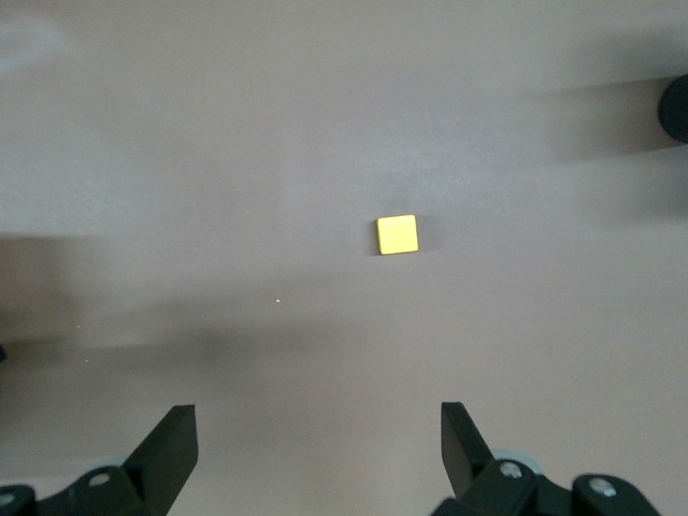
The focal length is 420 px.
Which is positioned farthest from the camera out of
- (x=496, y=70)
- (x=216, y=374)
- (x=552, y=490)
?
(x=216, y=374)

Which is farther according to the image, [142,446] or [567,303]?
[567,303]

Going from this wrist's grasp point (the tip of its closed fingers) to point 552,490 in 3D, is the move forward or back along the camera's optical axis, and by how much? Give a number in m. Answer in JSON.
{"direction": "back", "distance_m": 0.059}

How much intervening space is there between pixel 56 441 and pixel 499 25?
0.916 m

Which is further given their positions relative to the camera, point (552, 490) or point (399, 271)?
point (399, 271)

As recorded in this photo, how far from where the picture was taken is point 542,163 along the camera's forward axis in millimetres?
592

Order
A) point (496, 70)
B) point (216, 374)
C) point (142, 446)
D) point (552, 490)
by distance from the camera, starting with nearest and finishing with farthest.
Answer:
1. point (552, 490)
2. point (142, 446)
3. point (496, 70)
4. point (216, 374)

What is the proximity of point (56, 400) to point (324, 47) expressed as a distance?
2.212 feet

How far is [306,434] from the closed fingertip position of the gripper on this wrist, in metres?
0.524

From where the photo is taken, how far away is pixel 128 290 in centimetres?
62.7

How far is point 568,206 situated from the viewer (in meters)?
0.597

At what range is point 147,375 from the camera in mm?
639

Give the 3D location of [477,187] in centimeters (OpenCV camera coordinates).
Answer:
(18.9, -10.4, 59.8)

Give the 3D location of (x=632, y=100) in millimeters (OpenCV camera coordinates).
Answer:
(403, -224, 580)

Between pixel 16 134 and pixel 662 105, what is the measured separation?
3.039 feet

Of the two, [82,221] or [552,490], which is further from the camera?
[82,221]

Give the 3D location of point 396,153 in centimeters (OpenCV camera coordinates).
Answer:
(7.1, -15.3, 59.7)

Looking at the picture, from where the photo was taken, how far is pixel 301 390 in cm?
63.5

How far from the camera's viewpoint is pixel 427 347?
623 mm

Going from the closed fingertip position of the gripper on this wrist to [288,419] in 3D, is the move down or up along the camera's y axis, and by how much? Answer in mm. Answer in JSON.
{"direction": "down", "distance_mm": 187}

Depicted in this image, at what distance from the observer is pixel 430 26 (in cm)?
57.8

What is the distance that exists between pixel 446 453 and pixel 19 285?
28.36 inches

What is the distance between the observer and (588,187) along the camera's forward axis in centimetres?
59.3

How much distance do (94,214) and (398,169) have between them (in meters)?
0.456

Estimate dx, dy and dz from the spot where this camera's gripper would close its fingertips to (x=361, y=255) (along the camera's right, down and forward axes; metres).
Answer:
(0.033, -0.066, 0.449)

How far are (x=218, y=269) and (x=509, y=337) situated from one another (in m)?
0.444

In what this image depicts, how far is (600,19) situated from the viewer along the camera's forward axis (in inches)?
22.47
